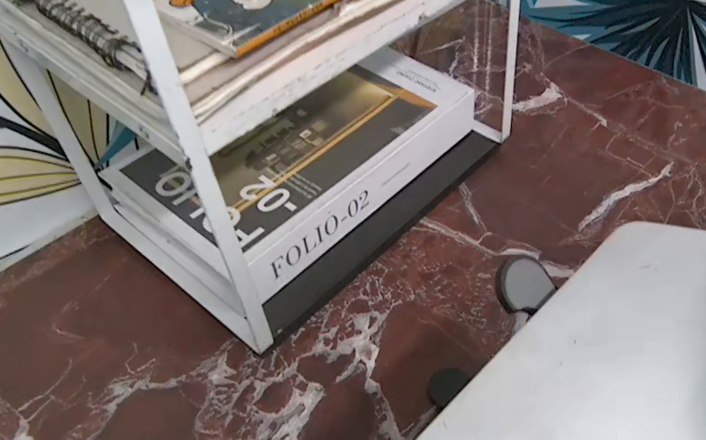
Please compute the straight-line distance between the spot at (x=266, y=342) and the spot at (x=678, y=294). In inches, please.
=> 10.7in
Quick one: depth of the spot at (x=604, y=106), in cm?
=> 59.9cm
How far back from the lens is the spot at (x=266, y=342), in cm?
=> 42.0cm
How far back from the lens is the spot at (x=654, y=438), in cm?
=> 19.0cm
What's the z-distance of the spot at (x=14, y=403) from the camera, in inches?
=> 17.1in
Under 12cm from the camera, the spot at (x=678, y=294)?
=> no
